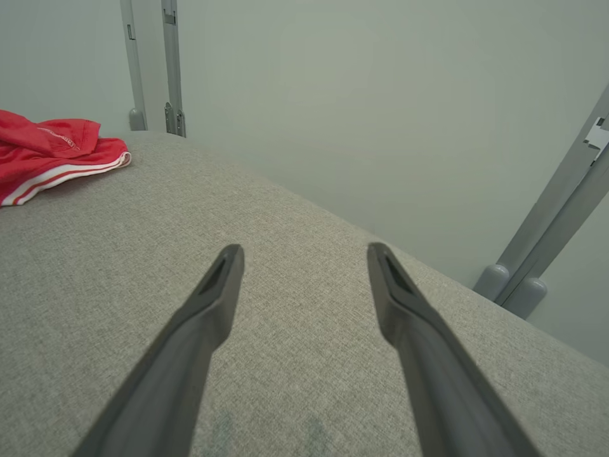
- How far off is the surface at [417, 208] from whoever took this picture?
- 58.7 centimetres.
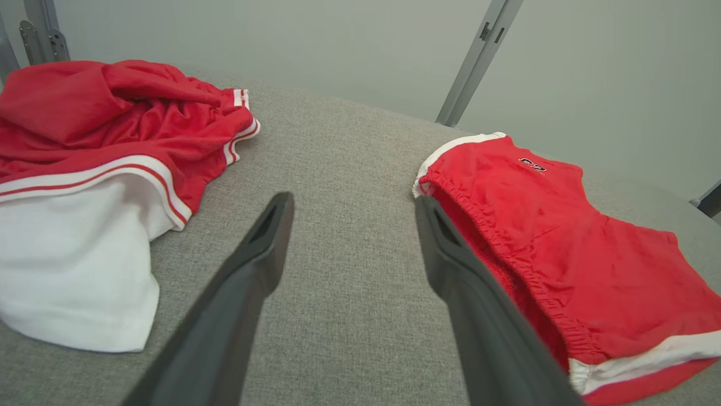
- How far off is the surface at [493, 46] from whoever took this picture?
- 69.3 centimetres.
